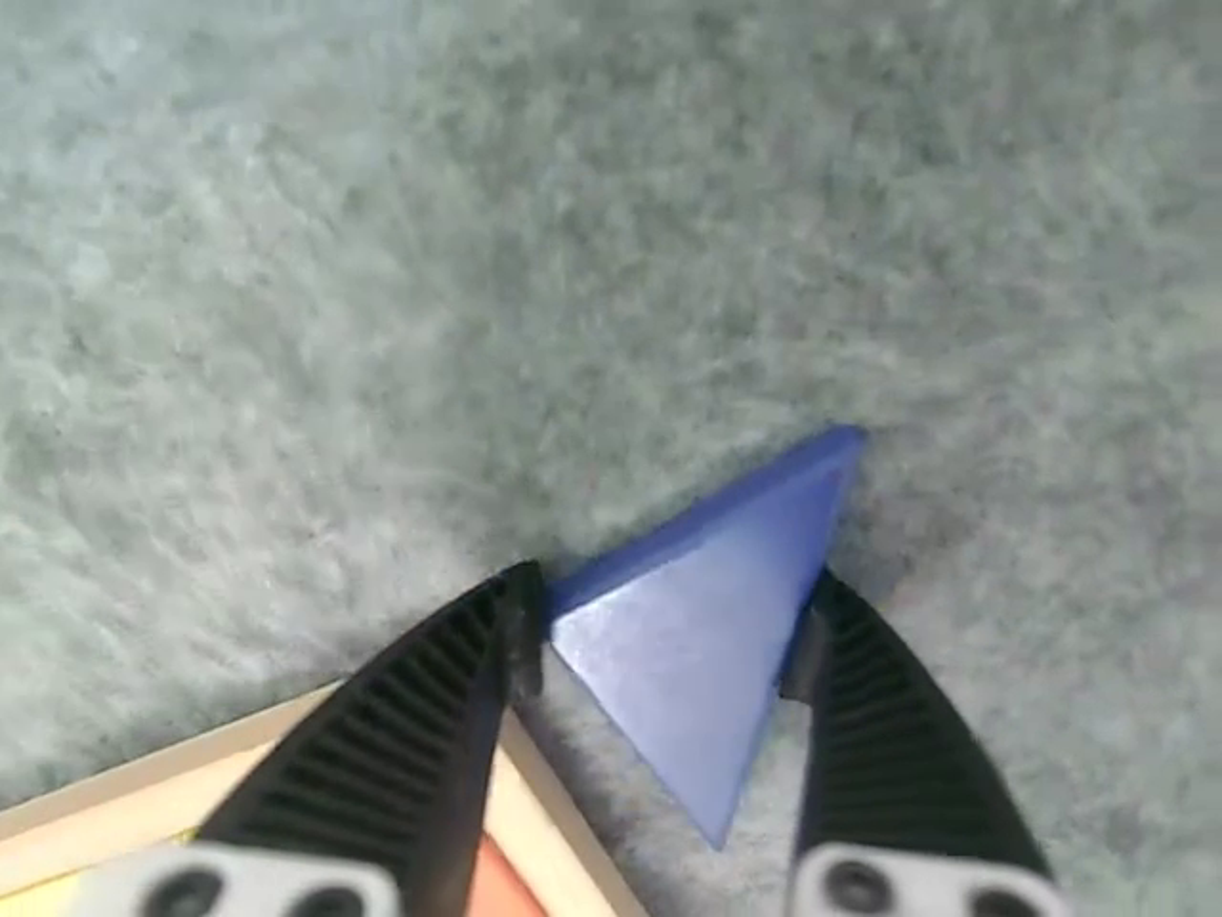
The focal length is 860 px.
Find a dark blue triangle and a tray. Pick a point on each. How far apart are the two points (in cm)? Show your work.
Dark blue triangle: at (701, 619), depth ≈ 12.1 cm
Tray: at (115, 820), depth ≈ 13.9 cm
Gap across the image ≈ 9.8 cm
Depth gap = 13.9 - 12.1 = 1.8 cm
Straight-line distance = √(gap across the image² + depth gap²) = √(9.8² + 1.8²) = 10.0 cm
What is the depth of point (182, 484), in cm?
12.9
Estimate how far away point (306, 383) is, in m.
0.121
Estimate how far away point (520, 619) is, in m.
0.113
